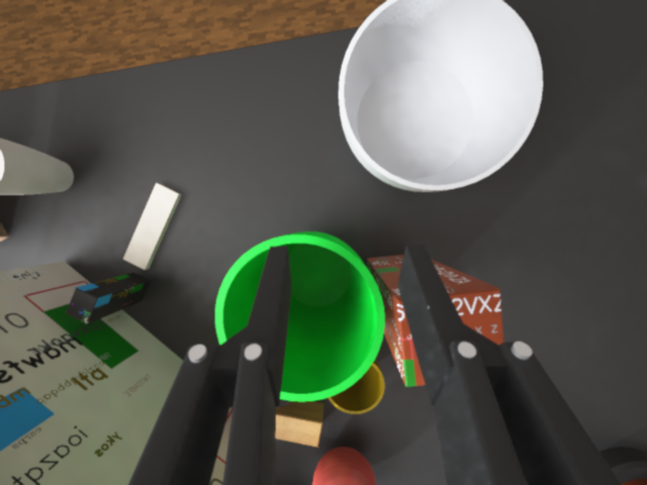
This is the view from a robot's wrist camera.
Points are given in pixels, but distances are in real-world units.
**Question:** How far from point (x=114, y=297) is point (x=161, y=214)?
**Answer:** 0.08 metres

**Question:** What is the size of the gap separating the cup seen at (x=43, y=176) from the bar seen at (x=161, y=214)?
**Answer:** 0.08 metres

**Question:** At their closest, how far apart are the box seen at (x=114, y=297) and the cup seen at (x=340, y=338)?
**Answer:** 0.12 metres

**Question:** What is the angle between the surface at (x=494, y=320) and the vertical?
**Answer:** 90°

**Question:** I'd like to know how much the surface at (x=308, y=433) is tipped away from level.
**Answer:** 0°

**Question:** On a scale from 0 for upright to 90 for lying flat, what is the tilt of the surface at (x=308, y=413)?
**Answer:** 0°

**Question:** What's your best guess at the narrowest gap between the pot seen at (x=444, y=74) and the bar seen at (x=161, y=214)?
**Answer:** 0.16 metres

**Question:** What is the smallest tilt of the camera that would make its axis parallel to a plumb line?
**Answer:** 5°

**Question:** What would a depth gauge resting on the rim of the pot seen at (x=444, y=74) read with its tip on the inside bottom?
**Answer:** 0.07 metres

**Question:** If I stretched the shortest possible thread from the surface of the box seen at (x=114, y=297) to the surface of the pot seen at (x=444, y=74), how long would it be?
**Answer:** 0.22 metres

